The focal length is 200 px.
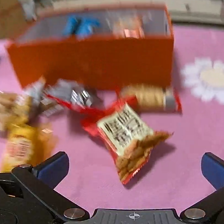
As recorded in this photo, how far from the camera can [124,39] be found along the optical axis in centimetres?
27.8

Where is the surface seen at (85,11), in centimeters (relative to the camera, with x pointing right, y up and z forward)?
(-6.4, 22.2, 41.4)

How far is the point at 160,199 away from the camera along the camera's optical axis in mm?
211

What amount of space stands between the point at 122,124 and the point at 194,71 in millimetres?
212

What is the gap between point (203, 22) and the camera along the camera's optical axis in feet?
4.636

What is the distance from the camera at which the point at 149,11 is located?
1.291 ft

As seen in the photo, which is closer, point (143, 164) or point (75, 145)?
point (143, 164)

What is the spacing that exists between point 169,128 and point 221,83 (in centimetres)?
15.5

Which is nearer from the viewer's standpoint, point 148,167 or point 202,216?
point 202,216

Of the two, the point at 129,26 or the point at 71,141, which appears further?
the point at 129,26

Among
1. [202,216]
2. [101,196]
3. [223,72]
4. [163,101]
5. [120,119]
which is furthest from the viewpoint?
[223,72]

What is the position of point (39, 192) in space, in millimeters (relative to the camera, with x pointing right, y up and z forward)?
(-29, -31, 72)

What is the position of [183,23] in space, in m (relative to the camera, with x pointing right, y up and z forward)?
(0.559, 0.711, 1.464)

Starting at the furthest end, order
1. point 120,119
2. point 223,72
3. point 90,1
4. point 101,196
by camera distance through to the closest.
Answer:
point 90,1, point 223,72, point 120,119, point 101,196

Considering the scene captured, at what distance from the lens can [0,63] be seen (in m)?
0.500

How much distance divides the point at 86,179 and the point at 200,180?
13.7 centimetres

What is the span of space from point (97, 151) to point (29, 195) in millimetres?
199

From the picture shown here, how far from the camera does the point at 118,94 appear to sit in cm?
33.5

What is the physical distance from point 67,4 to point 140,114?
60.61 inches

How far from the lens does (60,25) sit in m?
0.442

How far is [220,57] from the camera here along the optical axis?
40.3 cm

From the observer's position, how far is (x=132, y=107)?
0.297m

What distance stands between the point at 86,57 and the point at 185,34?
12.77 inches
